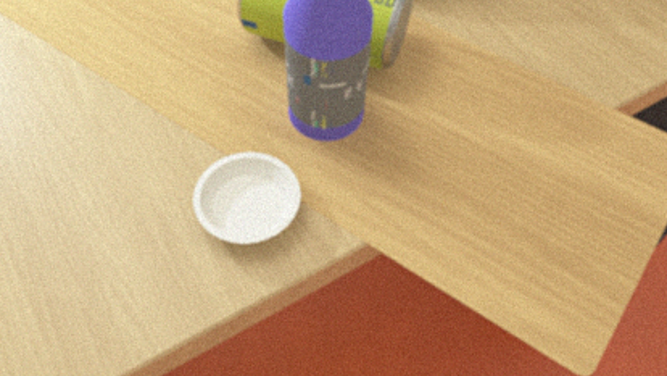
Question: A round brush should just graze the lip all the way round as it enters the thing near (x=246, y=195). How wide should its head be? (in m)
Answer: 0.06 m

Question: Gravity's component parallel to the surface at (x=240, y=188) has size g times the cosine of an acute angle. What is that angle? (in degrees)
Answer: 90 degrees

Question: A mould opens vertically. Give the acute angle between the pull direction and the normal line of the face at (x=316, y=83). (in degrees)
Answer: 90 degrees

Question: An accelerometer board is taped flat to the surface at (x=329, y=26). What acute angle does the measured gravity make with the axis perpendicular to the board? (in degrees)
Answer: 61 degrees

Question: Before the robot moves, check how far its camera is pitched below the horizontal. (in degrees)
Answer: 57 degrees

